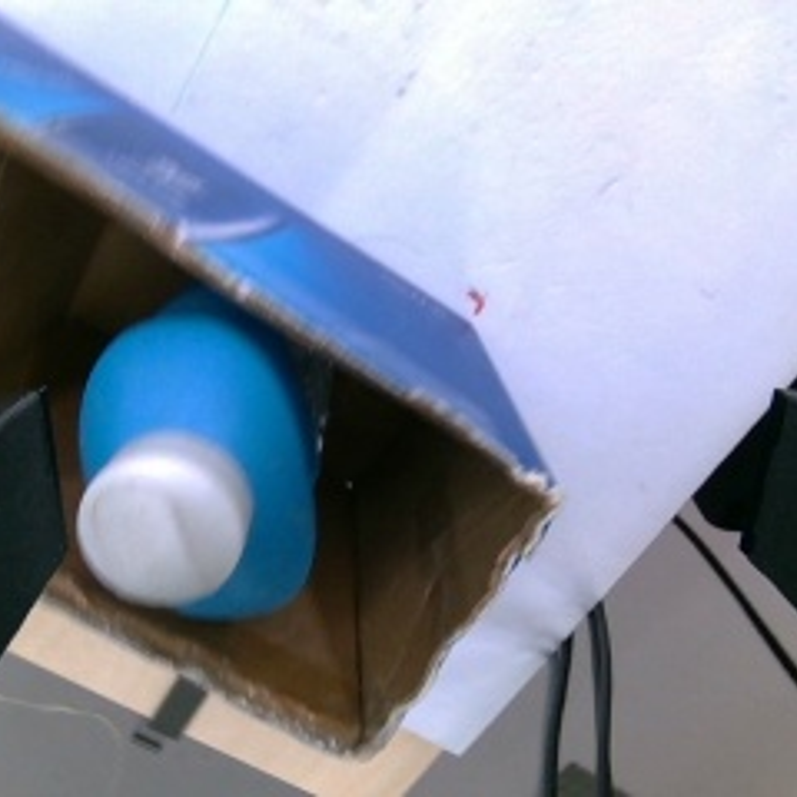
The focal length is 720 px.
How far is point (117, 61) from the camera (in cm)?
28.9
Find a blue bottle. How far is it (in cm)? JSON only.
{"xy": [207, 456], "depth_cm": 14.2}
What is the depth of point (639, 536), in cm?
36.1
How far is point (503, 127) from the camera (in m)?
0.295
